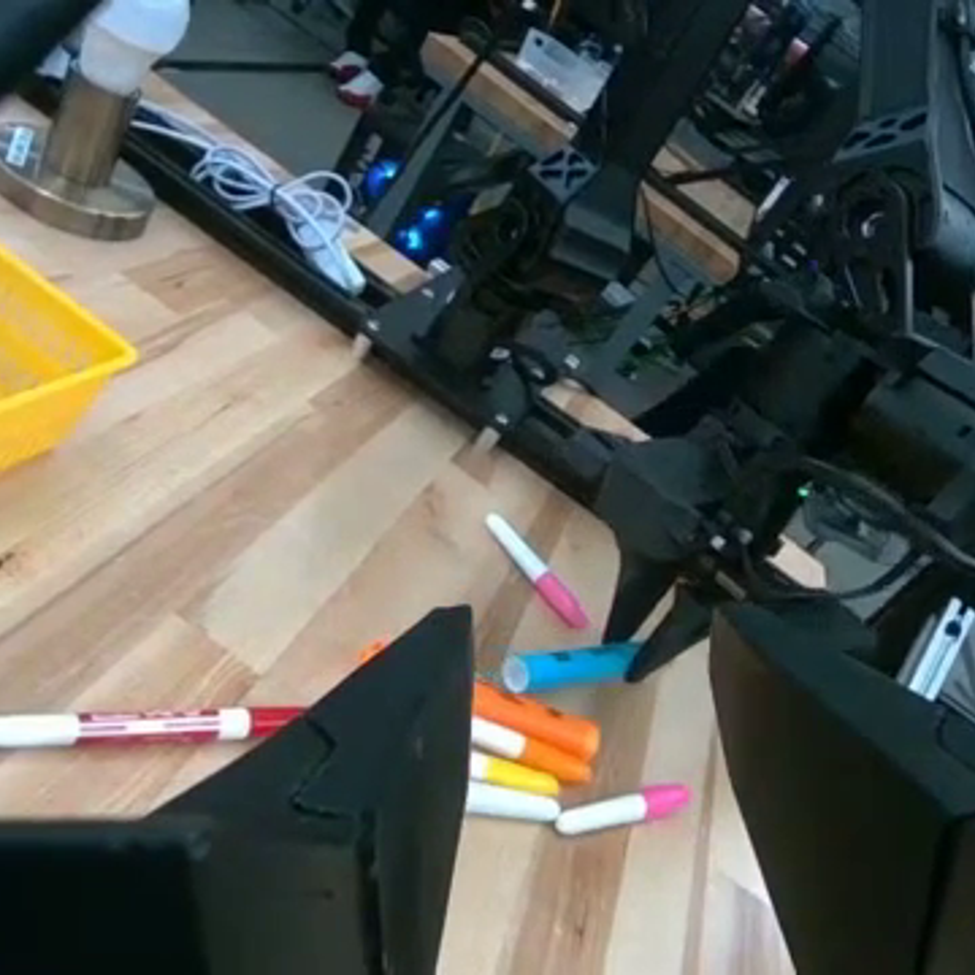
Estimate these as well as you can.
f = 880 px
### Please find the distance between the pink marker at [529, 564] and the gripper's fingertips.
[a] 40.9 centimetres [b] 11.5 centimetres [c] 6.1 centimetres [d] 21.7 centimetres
a

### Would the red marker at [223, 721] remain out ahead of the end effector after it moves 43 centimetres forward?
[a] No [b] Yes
a

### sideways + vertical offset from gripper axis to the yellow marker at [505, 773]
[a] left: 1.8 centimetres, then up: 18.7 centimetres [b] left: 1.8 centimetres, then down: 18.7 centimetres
b

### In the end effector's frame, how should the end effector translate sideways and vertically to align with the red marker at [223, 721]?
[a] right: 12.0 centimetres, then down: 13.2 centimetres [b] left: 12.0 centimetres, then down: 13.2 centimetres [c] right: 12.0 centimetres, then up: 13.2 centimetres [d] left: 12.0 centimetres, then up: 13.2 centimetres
b

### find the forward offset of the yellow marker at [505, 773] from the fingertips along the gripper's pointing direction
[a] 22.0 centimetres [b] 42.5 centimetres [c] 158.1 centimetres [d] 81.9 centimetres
a

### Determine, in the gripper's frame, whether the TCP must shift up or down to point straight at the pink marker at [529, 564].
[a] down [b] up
a

